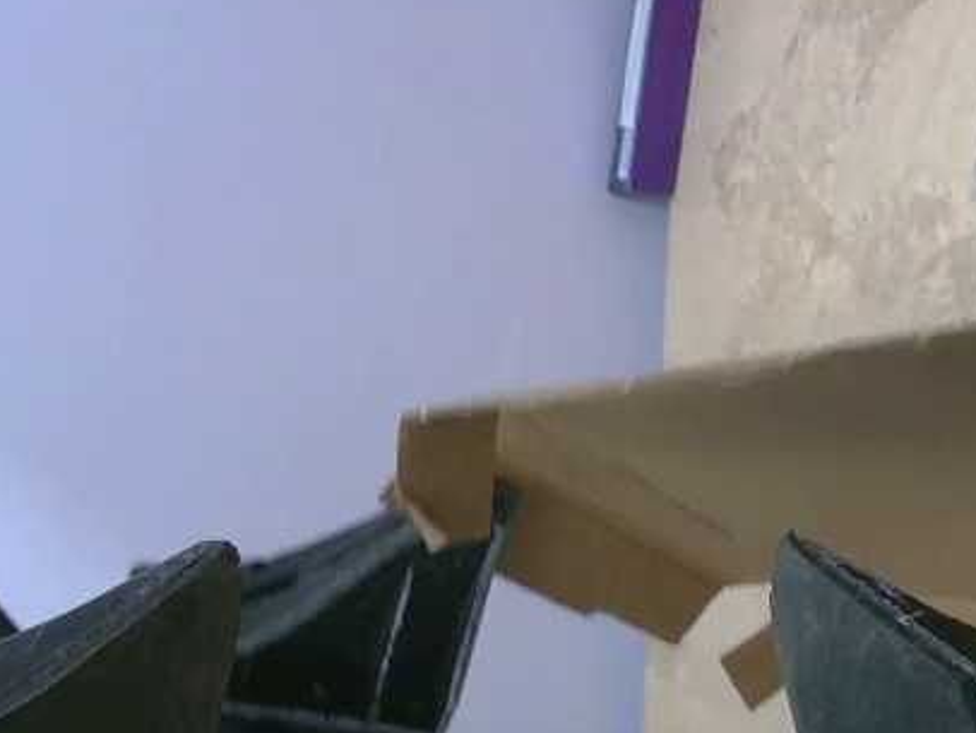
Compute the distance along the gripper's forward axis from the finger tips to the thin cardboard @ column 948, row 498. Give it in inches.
1.4 inches.

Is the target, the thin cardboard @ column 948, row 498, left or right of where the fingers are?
Right.

